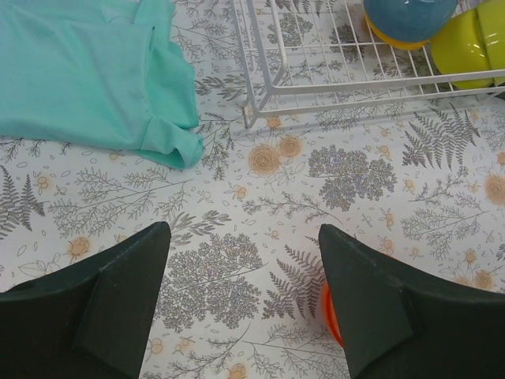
Question: Is the gripper positioned left of the blue bowl at [405, 20]? Write 1 for yes and 0 for no.
Answer: 1

Question: Compared with the teal cloth at [95, 75], is the blue bowl at [405, 20] on the right or the left in the picture?
Answer: right

